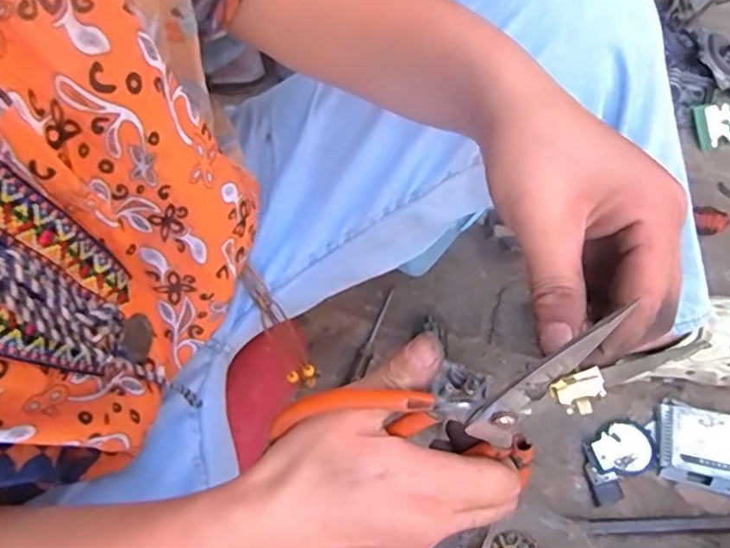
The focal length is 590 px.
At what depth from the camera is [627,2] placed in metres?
0.385

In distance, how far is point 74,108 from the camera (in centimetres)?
26.3

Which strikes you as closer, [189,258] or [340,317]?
[189,258]

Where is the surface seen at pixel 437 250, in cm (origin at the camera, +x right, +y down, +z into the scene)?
(9.6, -3.0, 77.2)

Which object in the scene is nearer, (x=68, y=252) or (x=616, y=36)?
(x=68, y=252)

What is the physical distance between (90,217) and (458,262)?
601 mm

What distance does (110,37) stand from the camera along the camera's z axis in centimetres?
25.4

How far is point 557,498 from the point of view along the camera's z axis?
2.139ft

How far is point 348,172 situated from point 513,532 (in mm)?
435

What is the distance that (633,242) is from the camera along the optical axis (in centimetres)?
22.2

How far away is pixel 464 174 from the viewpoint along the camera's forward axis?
43.7 centimetres

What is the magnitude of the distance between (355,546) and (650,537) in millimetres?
504

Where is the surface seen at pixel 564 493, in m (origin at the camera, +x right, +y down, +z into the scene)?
(0.231, 0.254, 0.657)

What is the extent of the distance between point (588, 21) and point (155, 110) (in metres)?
0.279

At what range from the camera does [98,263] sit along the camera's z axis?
0.315m

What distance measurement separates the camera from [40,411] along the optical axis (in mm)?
287

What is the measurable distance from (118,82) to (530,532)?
58.2 cm

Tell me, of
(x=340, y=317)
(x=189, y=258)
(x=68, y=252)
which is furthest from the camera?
(x=340, y=317)

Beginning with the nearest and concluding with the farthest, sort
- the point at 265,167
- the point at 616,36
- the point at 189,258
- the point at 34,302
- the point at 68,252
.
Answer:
the point at 34,302 < the point at 68,252 < the point at 189,258 < the point at 616,36 < the point at 265,167

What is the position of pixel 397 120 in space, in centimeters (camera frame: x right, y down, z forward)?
(2.2, -10.3, 39.8)

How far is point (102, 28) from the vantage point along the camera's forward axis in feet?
0.823

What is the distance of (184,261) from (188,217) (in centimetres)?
3.5

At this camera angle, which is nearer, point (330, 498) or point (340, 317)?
point (330, 498)
